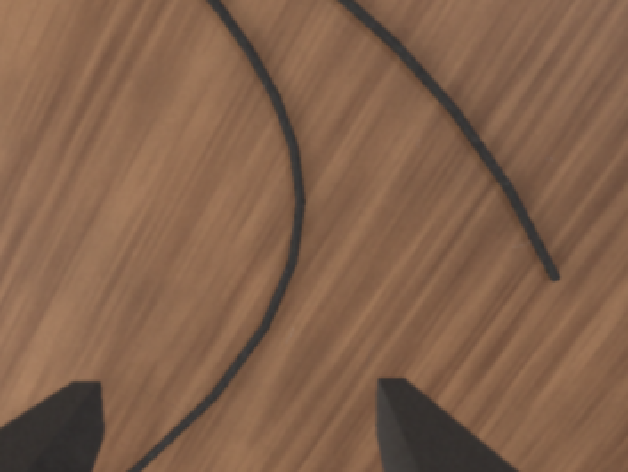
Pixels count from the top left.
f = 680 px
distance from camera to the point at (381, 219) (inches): 10.2
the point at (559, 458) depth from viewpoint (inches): 11.5
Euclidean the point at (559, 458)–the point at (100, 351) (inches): 7.7
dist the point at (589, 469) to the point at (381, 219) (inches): 5.6
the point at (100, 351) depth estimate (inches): 10.7
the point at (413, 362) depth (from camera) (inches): 10.9
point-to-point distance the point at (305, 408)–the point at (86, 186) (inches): 4.9
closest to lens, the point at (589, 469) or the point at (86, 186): point at (86, 186)
